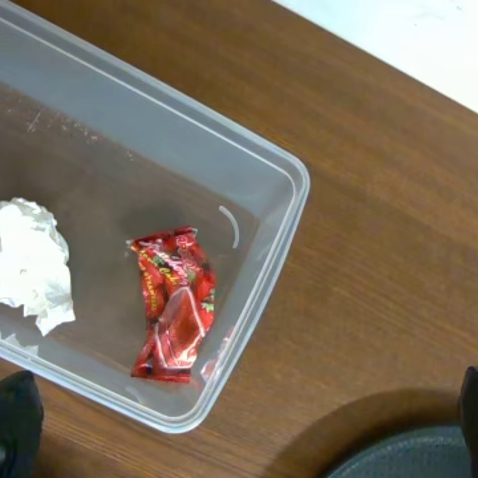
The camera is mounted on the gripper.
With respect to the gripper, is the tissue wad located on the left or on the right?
left
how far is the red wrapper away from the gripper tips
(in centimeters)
23.3 centimeters
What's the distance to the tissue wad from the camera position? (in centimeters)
29.4 centimeters
